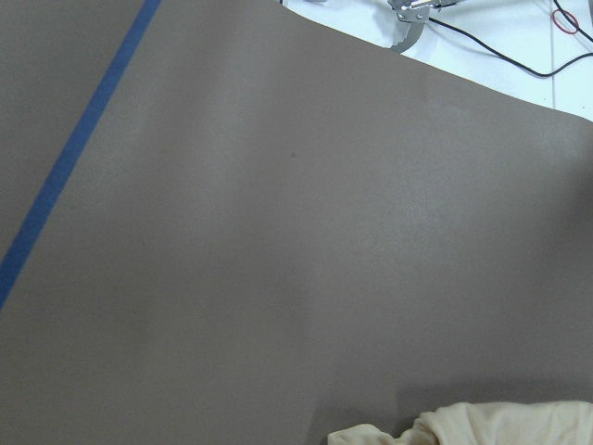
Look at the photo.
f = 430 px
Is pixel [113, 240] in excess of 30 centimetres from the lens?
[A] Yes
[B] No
[B] No
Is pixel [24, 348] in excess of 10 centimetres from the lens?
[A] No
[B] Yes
[B] Yes
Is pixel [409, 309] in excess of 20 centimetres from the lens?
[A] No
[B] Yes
[B] Yes
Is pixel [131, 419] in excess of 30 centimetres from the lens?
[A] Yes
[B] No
[B] No
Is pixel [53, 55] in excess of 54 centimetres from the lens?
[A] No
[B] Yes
[A] No
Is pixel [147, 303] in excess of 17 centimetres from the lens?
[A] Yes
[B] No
[A] Yes
